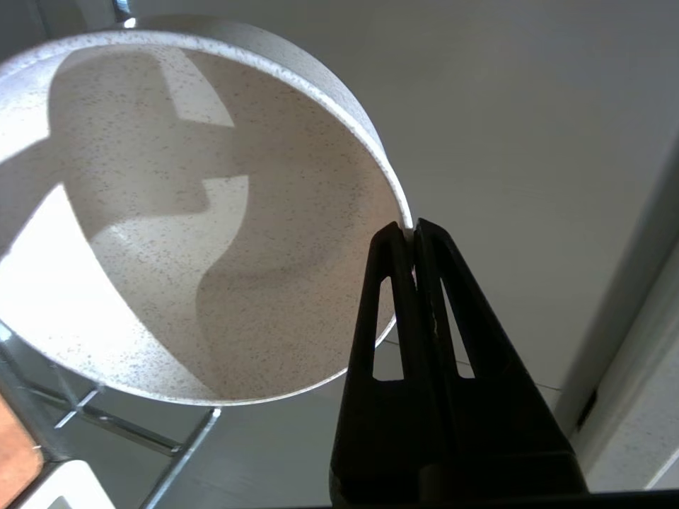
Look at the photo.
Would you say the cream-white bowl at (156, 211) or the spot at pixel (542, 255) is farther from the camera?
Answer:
The spot at pixel (542, 255) is further away.
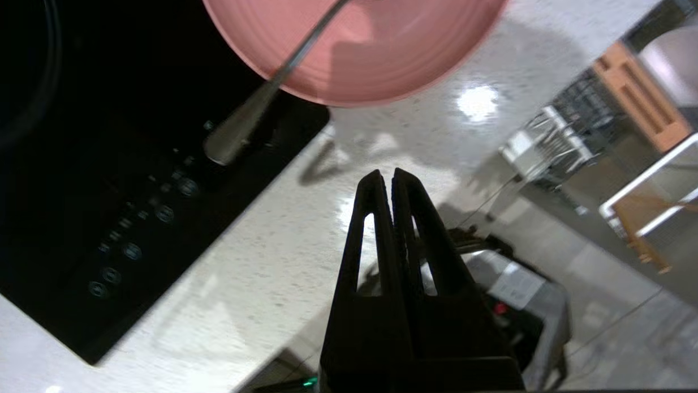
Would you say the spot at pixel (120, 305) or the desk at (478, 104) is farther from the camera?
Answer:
The spot at pixel (120, 305) is further away.
